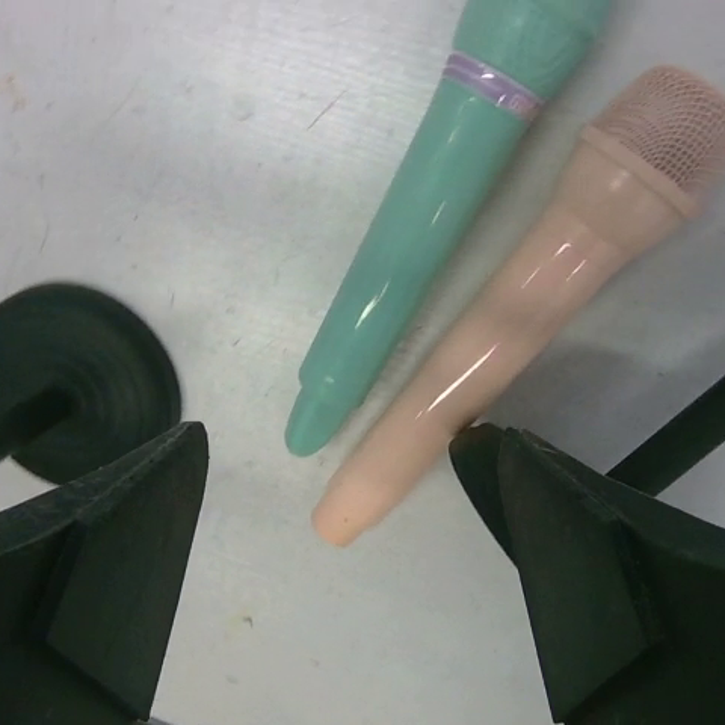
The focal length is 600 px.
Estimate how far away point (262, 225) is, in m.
0.260
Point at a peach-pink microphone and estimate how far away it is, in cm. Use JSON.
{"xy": [647, 162], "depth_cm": 18.5}
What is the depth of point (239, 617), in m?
0.337
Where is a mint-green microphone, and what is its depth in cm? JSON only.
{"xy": [520, 49], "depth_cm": 18.7}
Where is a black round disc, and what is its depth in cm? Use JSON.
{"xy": [67, 339], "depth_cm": 28.3}
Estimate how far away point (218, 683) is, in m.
0.358
